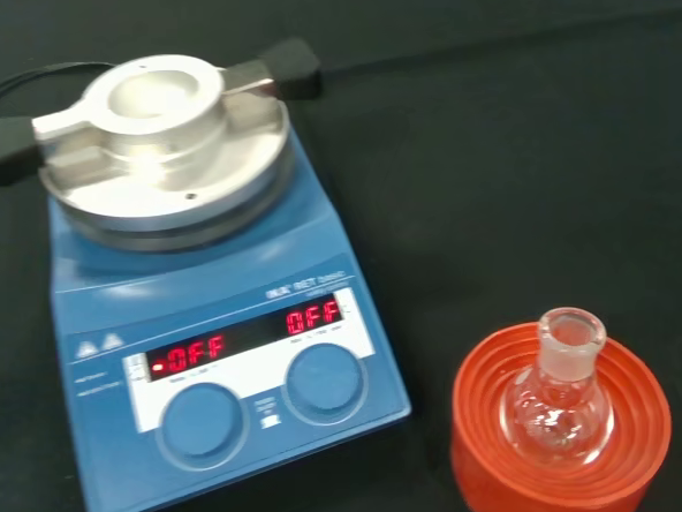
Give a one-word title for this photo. Laboratory
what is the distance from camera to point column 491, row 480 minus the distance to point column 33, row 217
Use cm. about -20.6cm
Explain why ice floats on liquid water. Ice floats because it is less dense than liquid water.
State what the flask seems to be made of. Clear glass
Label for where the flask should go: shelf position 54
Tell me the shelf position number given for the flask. The flask should go to shelf position 54.
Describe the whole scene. A blue hotplate stirrer with a metal heating block on top sits on a dark surface, and both of its red displays read OFF. To its right, a small empty round-bottom flask rests in a ribbed red-orange stand.
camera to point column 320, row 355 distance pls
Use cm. about 35.0cm
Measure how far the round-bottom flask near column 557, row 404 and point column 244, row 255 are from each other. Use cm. about 18.0cm
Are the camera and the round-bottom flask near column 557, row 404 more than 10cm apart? yep
